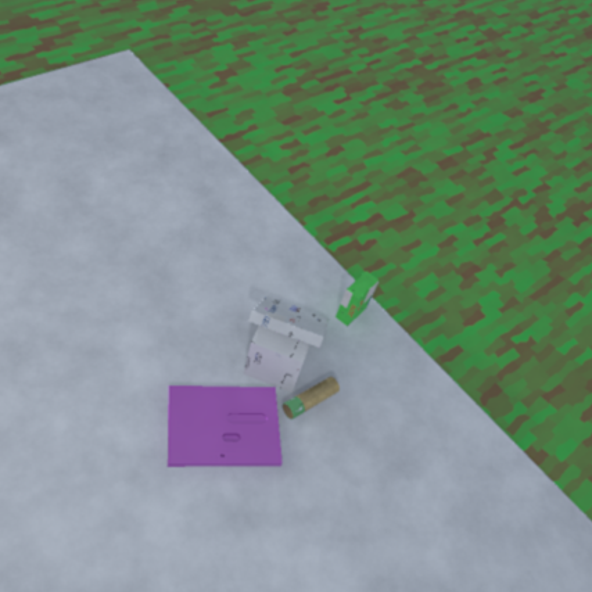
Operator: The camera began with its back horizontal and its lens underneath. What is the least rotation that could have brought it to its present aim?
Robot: 40 deg
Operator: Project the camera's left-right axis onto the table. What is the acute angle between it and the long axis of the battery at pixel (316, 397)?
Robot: 38 deg
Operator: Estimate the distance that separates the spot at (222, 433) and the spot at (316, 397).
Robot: 0.117m
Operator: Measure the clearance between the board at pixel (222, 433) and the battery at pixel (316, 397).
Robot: 0.006m
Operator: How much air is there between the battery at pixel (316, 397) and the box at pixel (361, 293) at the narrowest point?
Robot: 0.090m
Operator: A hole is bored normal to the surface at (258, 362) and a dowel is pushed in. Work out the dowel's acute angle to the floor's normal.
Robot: 90 deg
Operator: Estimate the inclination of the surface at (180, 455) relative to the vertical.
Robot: 88 deg
